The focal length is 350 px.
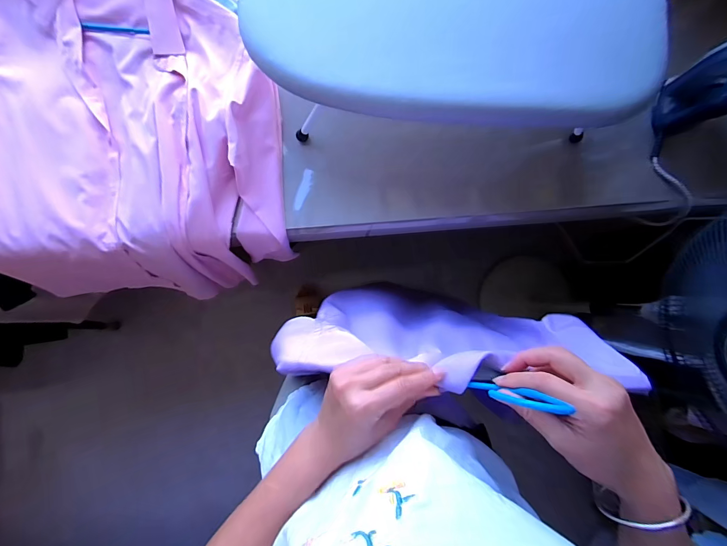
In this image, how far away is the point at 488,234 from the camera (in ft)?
4.254

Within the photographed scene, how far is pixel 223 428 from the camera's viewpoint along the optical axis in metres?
1.396

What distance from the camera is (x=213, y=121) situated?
21.70 inches

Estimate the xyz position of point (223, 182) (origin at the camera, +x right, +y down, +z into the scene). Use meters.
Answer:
(-0.230, -0.149, 0.573)

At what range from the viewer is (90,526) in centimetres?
129.2

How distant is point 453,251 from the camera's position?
4.562ft

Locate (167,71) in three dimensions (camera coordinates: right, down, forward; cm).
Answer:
(-32.3, -33.2, 57.4)

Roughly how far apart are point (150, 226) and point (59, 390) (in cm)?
176.6

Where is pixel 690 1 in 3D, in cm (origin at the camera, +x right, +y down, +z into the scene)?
(66.3, -55.0, 70.6)

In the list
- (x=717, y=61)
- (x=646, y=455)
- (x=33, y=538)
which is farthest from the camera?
(x=33, y=538)

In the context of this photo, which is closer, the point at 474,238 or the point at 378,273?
the point at 474,238

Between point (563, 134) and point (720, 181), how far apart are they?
45.4 centimetres

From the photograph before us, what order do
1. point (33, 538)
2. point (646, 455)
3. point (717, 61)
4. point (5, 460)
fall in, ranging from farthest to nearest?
point (5, 460) → point (33, 538) → point (717, 61) → point (646, 455)

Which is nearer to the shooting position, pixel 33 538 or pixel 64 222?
pixel 64 222

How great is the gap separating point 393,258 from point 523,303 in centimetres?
52.7

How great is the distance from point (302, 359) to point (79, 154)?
0.535 meters

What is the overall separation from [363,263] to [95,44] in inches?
41.51

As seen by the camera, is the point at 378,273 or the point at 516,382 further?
the point at 378,273

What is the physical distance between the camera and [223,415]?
140.4 cm

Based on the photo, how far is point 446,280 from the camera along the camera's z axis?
142.9 centimetres

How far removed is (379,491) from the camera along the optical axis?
237 mm

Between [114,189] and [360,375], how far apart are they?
0.549 meters

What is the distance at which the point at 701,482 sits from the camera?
2.607 feet
